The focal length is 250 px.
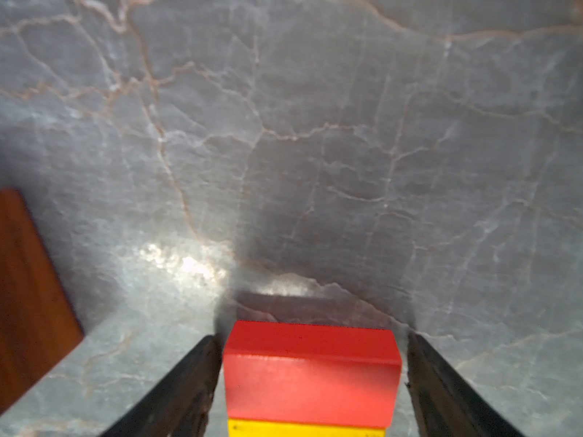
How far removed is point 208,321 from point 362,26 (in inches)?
4.02

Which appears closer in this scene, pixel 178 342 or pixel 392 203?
pixel 392 203

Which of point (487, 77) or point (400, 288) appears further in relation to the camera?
point (400, 288)

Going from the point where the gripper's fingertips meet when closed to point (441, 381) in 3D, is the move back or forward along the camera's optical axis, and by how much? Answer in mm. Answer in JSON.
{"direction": "back", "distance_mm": 26}

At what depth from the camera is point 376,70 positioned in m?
0.065

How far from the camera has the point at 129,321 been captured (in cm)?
9.9

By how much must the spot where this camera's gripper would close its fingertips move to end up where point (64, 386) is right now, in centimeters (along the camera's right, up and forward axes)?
(-10.4, -1.8, 1.7)

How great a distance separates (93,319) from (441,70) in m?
0.142

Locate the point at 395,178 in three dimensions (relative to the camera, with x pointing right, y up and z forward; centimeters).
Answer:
(3.2, 1.2, 7.3)

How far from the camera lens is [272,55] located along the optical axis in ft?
0.217

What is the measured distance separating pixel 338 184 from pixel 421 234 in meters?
0.032

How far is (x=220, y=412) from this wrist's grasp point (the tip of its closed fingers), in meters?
0.050

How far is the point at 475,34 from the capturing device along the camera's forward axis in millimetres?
60

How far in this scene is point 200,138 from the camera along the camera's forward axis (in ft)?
0.245

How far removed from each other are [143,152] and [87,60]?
1.01 inches

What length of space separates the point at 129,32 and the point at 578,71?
4.77 inches

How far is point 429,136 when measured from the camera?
69 mm

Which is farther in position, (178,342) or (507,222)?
(178,342)

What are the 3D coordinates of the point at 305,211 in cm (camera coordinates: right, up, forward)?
(0.5, 0.2, 7.9)

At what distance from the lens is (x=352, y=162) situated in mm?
73

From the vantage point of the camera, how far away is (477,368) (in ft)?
0.305

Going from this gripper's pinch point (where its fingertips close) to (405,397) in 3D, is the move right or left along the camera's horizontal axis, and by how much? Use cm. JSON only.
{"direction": "right", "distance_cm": 4.1}

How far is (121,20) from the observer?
6.7cm

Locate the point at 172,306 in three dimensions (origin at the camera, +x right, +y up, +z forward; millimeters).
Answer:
(-44, -30, 95)

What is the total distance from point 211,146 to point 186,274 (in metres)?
0.043
